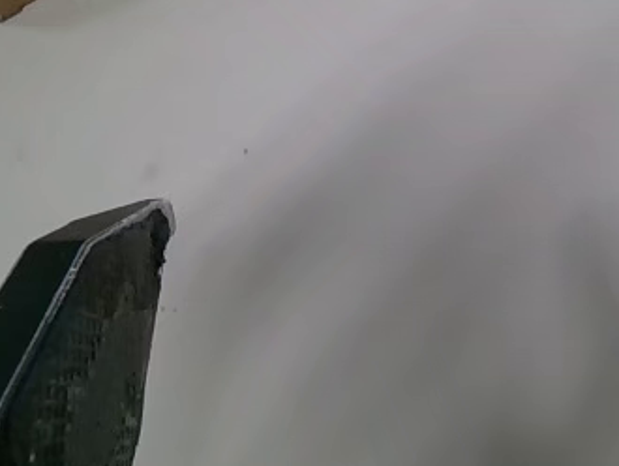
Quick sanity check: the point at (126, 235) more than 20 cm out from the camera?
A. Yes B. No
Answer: B
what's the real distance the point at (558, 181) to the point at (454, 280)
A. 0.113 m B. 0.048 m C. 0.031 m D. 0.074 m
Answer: C
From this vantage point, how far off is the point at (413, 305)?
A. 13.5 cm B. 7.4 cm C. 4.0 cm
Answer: A
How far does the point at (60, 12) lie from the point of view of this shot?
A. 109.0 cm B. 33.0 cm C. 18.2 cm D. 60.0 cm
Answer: C
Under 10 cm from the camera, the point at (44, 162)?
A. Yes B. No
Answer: B
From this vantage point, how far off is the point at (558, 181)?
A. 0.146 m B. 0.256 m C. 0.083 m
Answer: A
